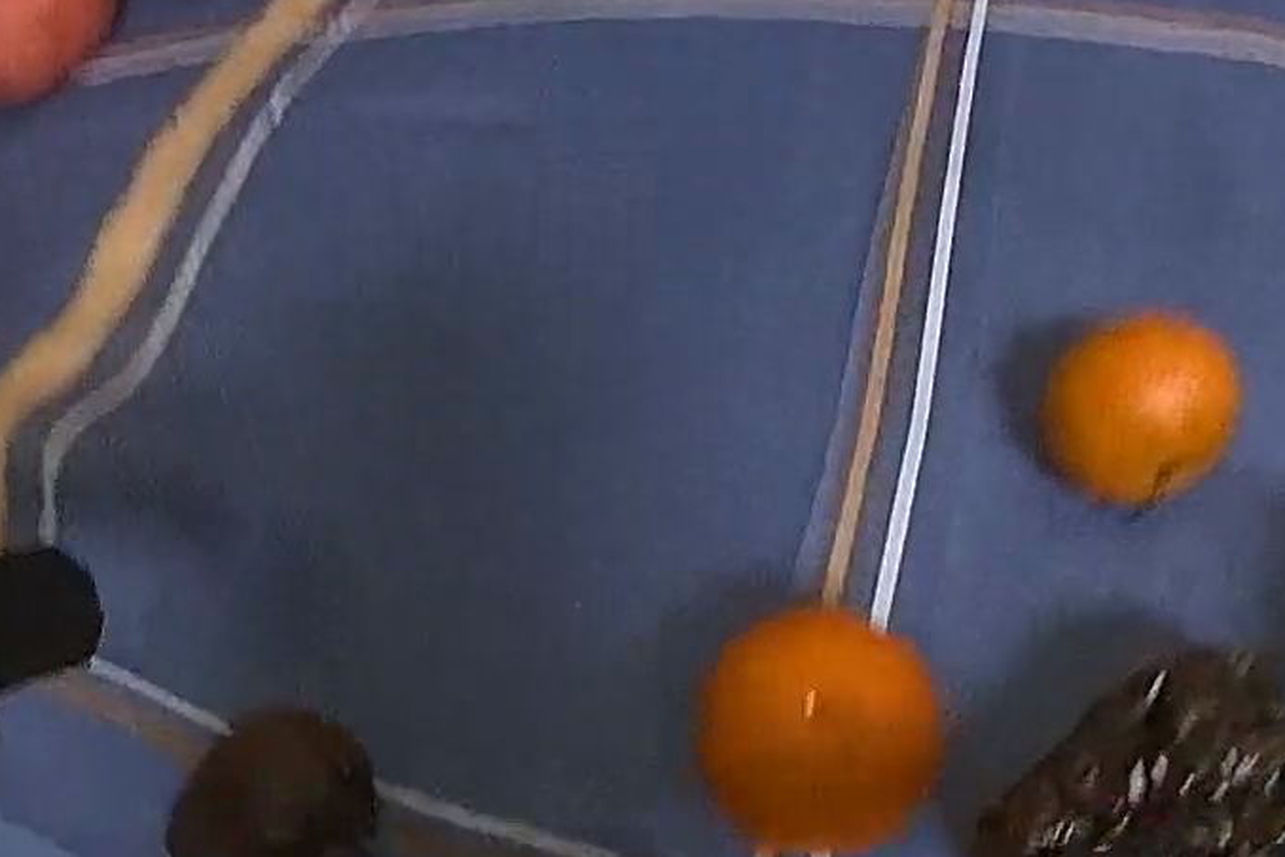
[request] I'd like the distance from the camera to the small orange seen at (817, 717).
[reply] 16.9 cm
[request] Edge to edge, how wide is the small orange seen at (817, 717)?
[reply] 3.7 cm
